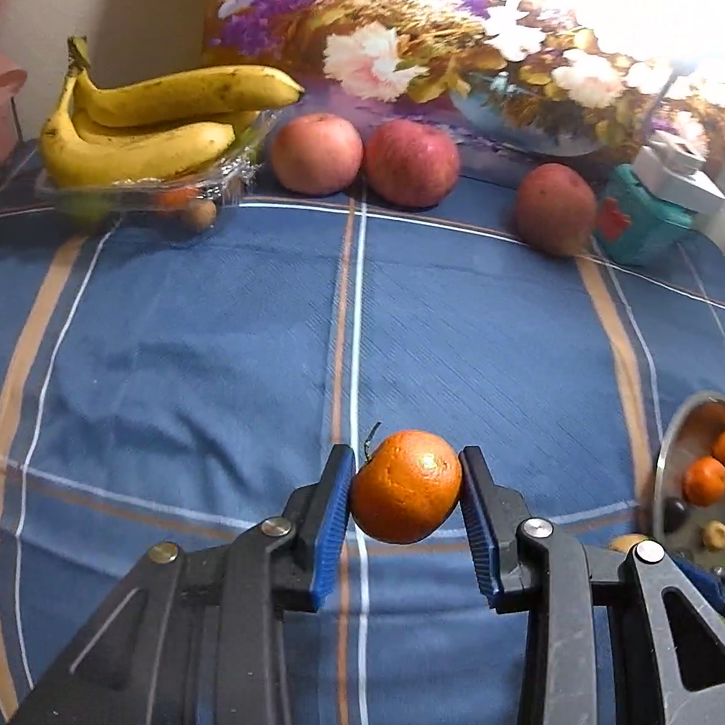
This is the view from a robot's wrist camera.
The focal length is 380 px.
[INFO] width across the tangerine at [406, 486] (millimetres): 28
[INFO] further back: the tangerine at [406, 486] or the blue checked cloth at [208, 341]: blue checked cloth
